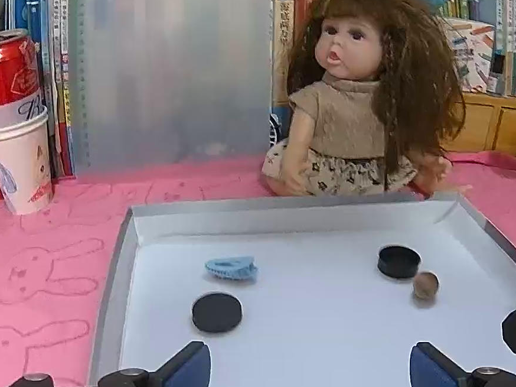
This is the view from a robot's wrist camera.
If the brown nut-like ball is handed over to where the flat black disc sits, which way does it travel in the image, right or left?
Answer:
left
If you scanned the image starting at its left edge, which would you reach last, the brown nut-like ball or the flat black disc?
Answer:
the brown nut-like ball
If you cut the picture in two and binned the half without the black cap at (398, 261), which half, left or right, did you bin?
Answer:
left
